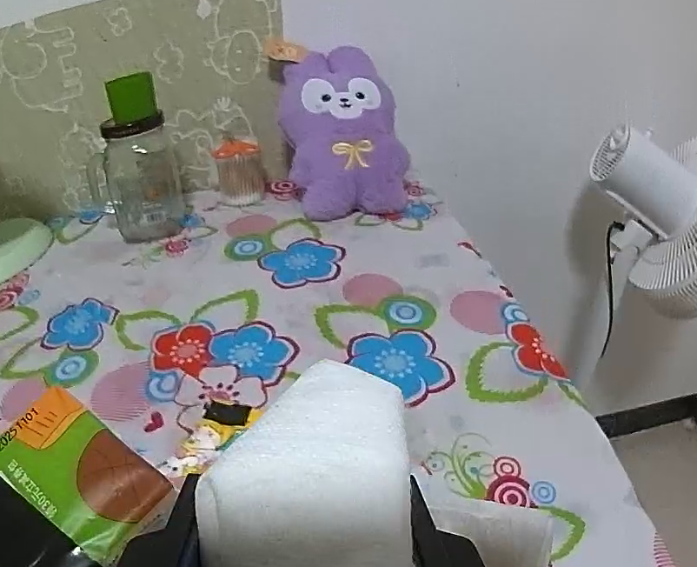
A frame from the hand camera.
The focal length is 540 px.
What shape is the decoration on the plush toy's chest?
It is shaped like a bow.
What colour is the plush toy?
The plush toy is purple.
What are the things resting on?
They are on a table covered with a floral-patterned cloth.
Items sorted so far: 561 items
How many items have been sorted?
561 items have been sorted so far.
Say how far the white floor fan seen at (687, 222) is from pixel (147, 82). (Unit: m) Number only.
0.686
